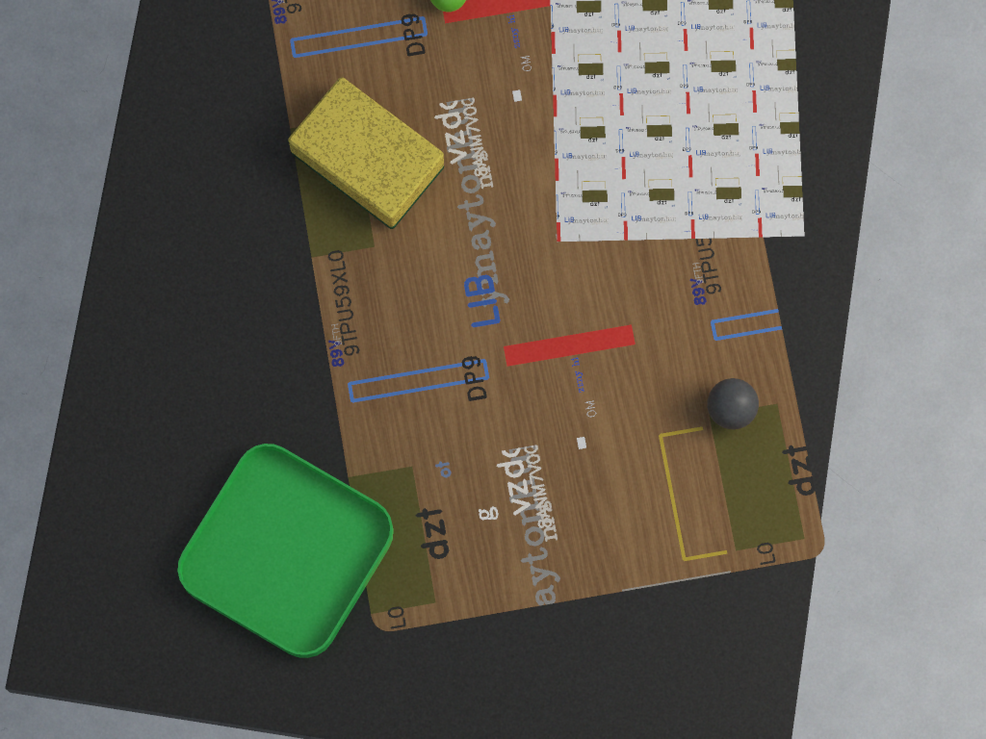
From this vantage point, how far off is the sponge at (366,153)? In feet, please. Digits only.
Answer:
8.4
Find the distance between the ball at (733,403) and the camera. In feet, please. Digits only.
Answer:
8.2
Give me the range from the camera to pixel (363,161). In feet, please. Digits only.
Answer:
8.4
